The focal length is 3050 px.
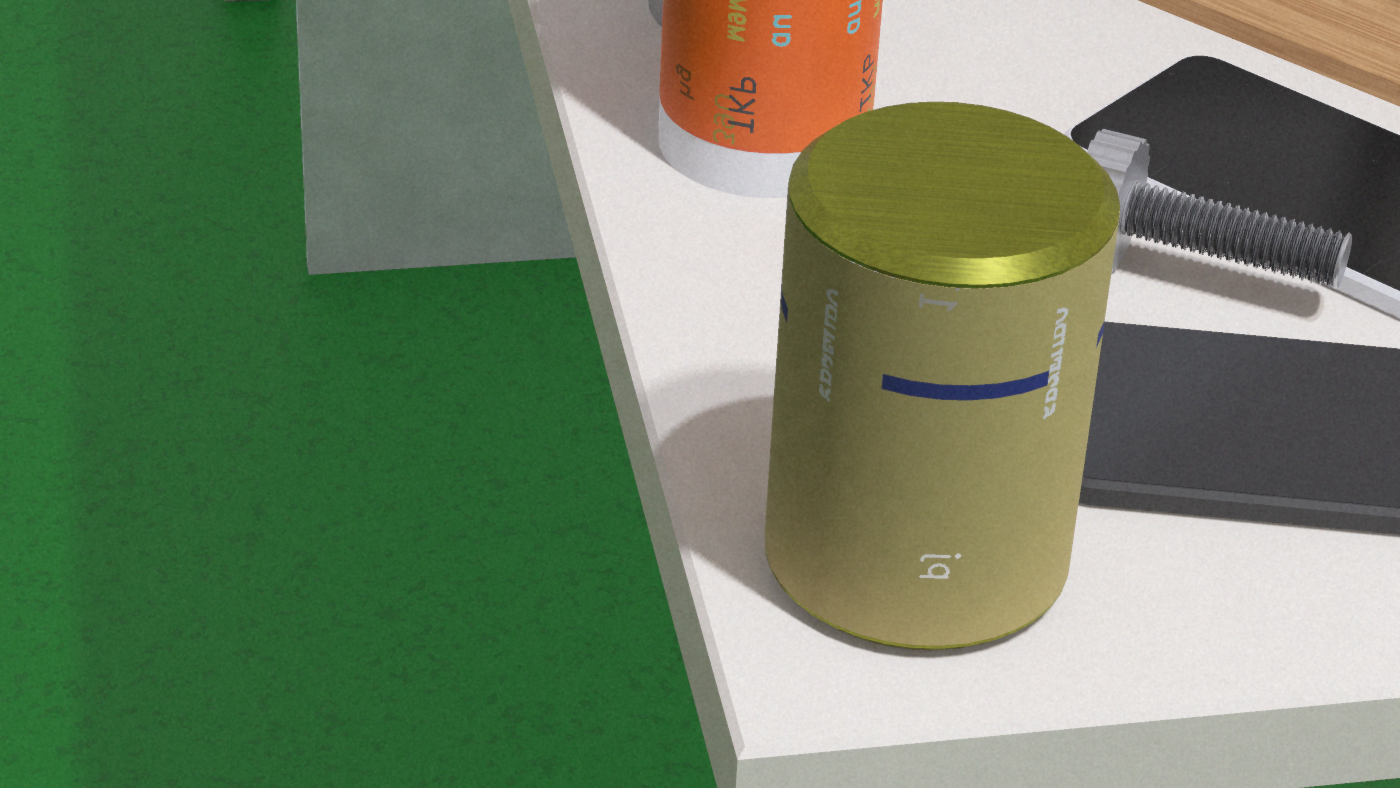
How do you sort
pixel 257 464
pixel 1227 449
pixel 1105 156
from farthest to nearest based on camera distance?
pixel 257 464, pixel 1105 156, pixel 1227 449

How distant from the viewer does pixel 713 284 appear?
2.746ft

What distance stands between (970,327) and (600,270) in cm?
21.0

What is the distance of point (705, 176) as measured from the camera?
2.874 feet

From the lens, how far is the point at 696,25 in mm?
851

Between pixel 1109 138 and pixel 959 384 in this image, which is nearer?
pixel 959 384

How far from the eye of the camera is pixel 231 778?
1963 mm

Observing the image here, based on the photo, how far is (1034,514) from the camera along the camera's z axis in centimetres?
69.6

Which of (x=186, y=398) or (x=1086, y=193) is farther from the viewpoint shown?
(x=186, y=398)

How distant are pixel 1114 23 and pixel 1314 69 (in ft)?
0.21

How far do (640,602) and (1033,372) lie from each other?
1465 mm

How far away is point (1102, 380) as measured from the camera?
0.79 m

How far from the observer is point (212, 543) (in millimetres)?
2156

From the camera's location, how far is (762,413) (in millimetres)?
789

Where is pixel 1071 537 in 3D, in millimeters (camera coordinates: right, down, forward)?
(88, 34, 722)

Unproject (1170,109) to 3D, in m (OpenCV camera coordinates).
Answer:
(0.140, -0.085, 0.908)

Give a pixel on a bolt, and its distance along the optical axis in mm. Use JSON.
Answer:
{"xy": [1212, 221], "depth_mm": 828}

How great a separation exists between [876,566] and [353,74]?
1691 millimetres
